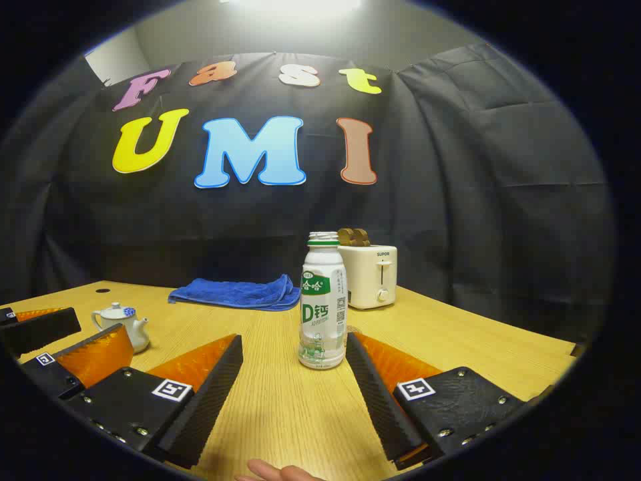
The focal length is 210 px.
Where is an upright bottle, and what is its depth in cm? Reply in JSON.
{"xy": [323, 307], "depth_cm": 23.7}
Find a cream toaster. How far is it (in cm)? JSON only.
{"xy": [372, 275], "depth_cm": 46.1}
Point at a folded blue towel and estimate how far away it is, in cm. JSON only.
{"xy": [236, 294], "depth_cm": 52.4}
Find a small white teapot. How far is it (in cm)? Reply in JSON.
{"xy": [139, 337], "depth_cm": 23.5}
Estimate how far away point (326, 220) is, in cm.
67.8
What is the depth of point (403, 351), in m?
0.27
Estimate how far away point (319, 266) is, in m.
0.24
